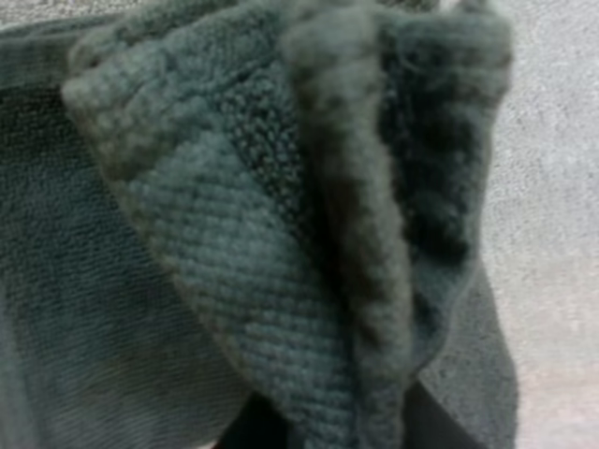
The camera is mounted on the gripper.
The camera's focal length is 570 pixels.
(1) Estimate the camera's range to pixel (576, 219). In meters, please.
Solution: It's roughly 0.274 m from the lens.
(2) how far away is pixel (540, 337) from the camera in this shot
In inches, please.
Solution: It's roughly 11.4 in from the lens.
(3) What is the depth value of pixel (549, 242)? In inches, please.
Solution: The depth is 10.8 in.
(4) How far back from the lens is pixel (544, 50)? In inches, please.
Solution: It's about 9.7 in away.
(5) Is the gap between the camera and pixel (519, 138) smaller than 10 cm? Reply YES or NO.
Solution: NO.
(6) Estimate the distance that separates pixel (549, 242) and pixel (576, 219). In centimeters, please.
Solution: Approximately 1.7 cm.
